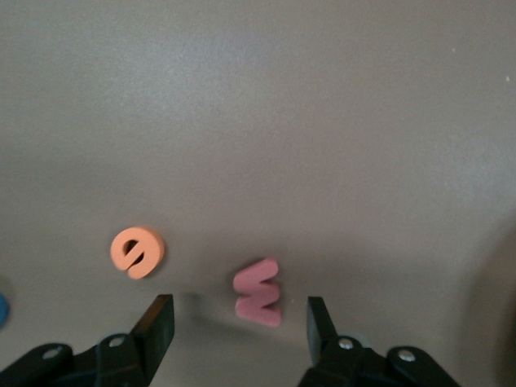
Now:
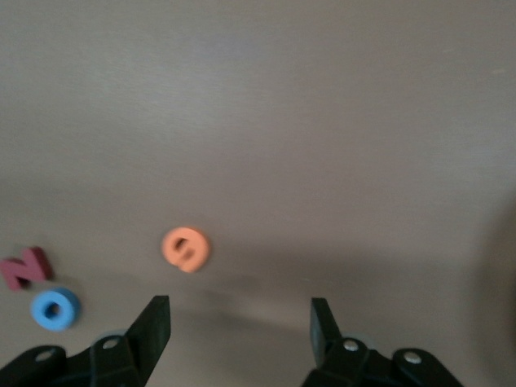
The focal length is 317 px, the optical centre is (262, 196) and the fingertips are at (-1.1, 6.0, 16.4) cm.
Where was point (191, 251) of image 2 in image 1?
[143, 254]
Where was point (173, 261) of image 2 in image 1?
[120, 266]
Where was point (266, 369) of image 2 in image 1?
out of view
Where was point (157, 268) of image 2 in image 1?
[102, 274]
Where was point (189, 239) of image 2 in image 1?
[141, 241]
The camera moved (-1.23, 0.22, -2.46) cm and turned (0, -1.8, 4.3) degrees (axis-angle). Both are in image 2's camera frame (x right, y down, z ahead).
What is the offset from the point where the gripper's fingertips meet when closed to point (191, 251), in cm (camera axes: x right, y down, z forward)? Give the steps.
Same point in image 1: (143, 254)
Lens distortion: small
Corrected for the turn = (143, 254) rotated by (0, 1.8, -4.3) degrees = (159, 262)
Disparity in x = 159 − 191 = -32 px
Pixels from centre = 159 − 262 = -103 px
Depth = (focal length × move right − pixels from centre × move ahead) ÷ disparity = (317 × (-1.23) − (-103) × (-2.46)) ÷ (-32) = (-389.91 − 253.38) ÷ (-32) = -643.29 ÷ (-32) = 20.1 cm
Right of the camera = (x − centre x) × depth ÷ focal length = (191 − 262) × 20.1 ÷ 317 = -4.5 cm
Down from the camera = (y − centre y) × depth ÷ focal length = (251 − 196) × 20.1 ÷ 317 = 3.5 cm
From the fingertips = (right, down, depth) − fingertips = (-4.5, 3.5, 20.1) − (-1.1, 6.0, 16.4) = (-3.4, -2.5, 3.7) cm
Between the fingers? no
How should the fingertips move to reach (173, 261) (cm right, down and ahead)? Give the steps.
Same point in image 1: (120, 266)
Lens distortion: small
Corrected for the turn = (120, 266) rotated by (0, 1.8, -4.3) degrees = (137, 275)
Disparity in x = 137 − 173 = -36 px
Pixels from centre = 137 − 262 = -125 px
Depth = (focal length × move right − pixels from centre × move ahead) ÷ disparity = (317 × (-1.23) − (-125) × (-2.46)) ÷ (-36) = (-389.91 − 307.5) ÷ (-36) = -697.41 ÷ (-36) = 19.4 cm
Right of the camera = (x − centre x) × depth ÷ focal length = (173 − 262) × 19.4 ÷ 317 = -5.4 cm
Down from the camera = (y − centre y) × depth ÷ focal length = (261 − 196) × 19.4 ÷ 317 = 4.0 cm
From the fingertips = (right, down, depth) − fingertips = (-5.4, 4.0, 19.4) − (-1.1, 6.0, 16.4) = (-4.3, -2.0, 3.0) cm
Between the fingers? no
